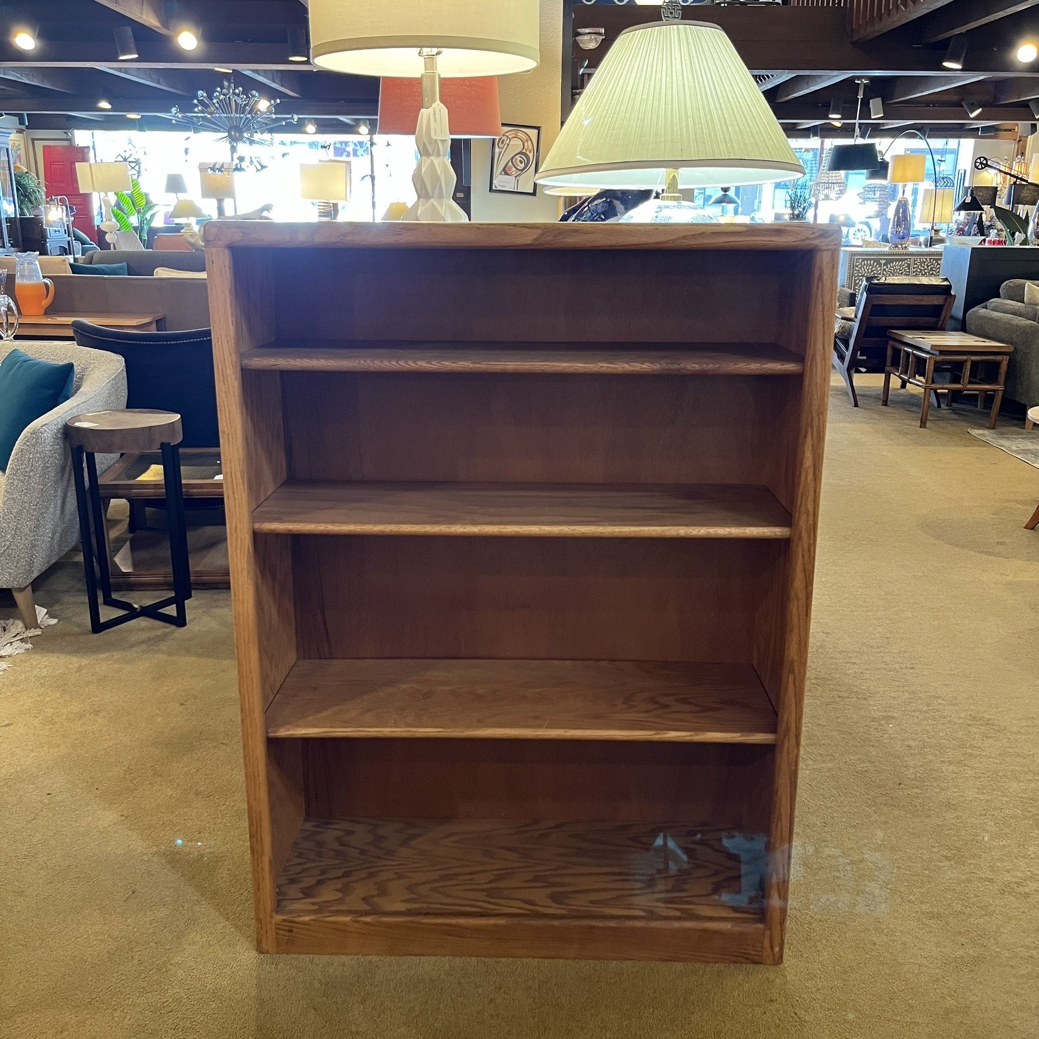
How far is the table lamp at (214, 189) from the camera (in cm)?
647.3
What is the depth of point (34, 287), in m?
4.777
